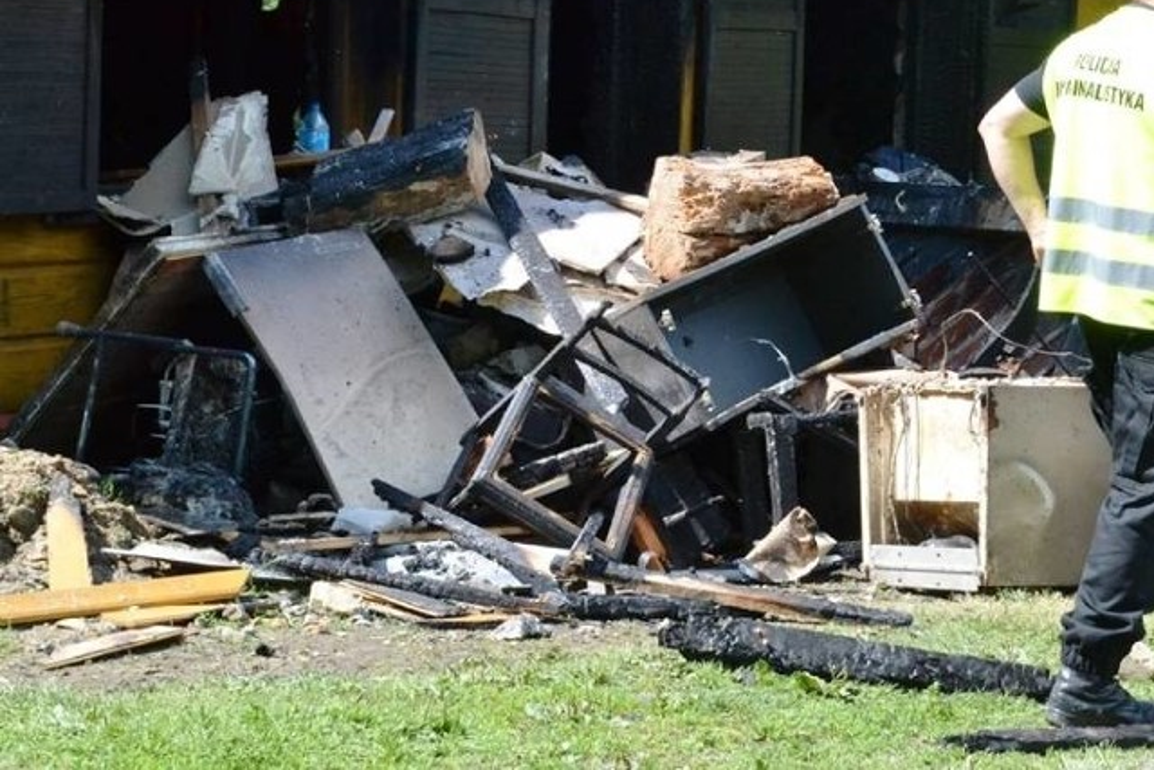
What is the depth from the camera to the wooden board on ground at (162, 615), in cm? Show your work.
Edges: (100, 618), (221, 608)
Actual size parallel to the image plane ≈ 37.3 cm
Size in the image = √((221 − 100)² + (618 − 608)²) = 121 px
Focal length ≈ 4080 px
Distance = focal length × actual size / size in the image = 4080 × 37.3 / 121 = 1257.7 cm
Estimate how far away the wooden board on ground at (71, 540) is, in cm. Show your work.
Edges: (63, 475), (70, 589)
Actual size parallel to the image plane ≈ 36.7 cm
Size in the image = √((70 − 63)² + (589 − 475)²) = 114 px
Distance = focal length × actual size / size in the image = 4080 × 36.7 / 114 = 1313.5 cm
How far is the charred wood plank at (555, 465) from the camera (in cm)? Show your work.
Edges: (507, 480), (608, 450)
Actual size parallel to the image plane ≈ 38.6 cm
Size in the image = √((608 − 507)² + (480 − 450)²) = 105 px
Distance = focal length × actual size / size in the image = 4080 × 38.6 / 105 = 1499.9 cm
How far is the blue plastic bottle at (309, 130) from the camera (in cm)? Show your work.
Edges: (313, 100), (313, 154)
Actual size parallel to the image plane ≈ 24.7 cm
Size in the image = 154 − 100 = 54 px
Distance = focal length × actual size / size in the image = 4080 × 24.7 / 54 = 1866.2 cm
